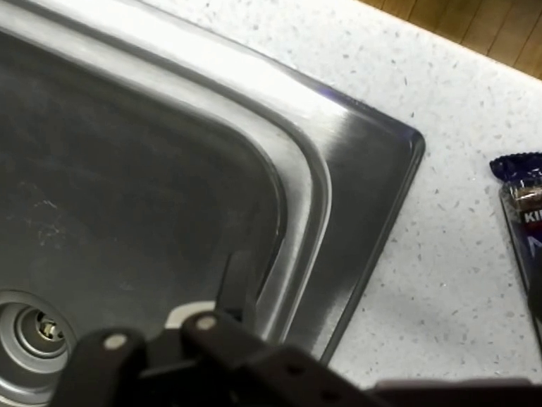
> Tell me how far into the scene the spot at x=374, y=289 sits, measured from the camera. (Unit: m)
About 0.27 m from the camera.
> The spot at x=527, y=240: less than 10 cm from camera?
No
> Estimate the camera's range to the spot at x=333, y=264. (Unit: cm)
Somewhere near 27 cm.
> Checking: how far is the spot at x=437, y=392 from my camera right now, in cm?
Around 9 cm.
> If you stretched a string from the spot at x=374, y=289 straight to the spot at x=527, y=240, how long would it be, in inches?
They're about 3 in apart.
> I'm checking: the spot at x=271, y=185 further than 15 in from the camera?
No
